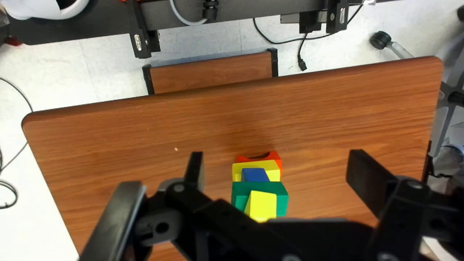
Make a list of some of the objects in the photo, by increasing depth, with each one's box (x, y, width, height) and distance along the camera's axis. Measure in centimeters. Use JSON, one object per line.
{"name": "yellow block", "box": [244, 191, 33, 32], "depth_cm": 28.0}
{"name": "green block", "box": [231, 182, 58, 34], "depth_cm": 29.3}
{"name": "blue block", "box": [241, 168, 29, 14], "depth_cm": 32.6}
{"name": "yellow block", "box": [232, 160, 49, 22], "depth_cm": 34.6}
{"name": "black caster wheel", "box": [369, 31, 23, 19], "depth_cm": 98.3}

